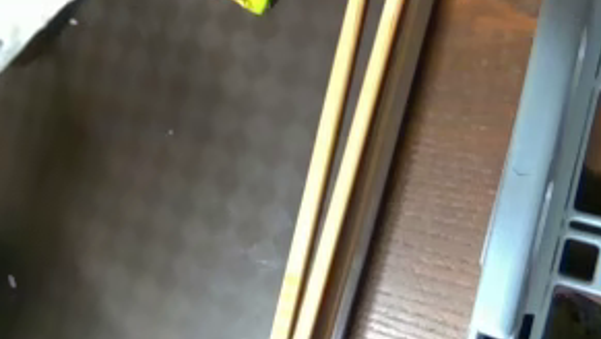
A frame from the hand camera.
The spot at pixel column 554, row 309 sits 9.6 cm from the camera.
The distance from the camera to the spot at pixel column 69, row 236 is 33.2 cm.
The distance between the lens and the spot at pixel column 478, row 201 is 26.7 cm.
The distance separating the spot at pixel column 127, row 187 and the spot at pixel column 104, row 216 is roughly 2.0 cm.
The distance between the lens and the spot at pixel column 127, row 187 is 31.9 cm.
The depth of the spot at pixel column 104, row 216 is 32.4 cm.
